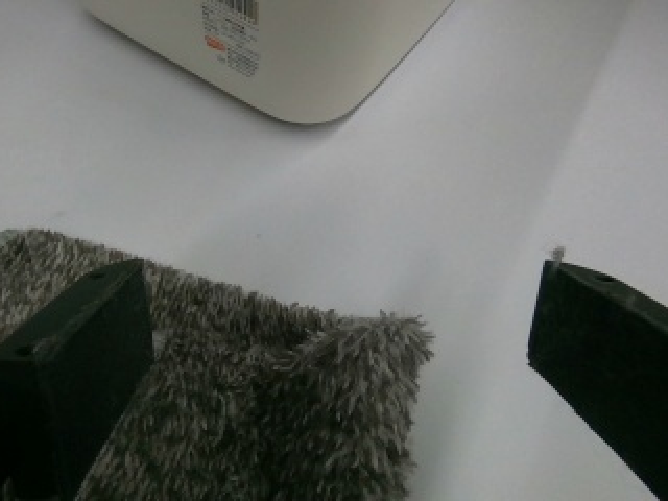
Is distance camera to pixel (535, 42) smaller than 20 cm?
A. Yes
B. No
B
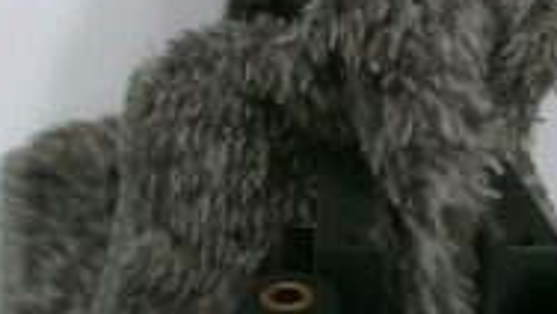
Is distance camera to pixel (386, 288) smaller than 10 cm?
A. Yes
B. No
A
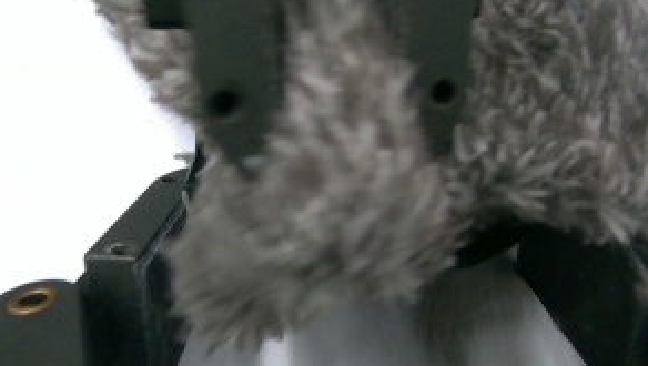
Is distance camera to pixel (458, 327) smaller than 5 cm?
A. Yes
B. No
B
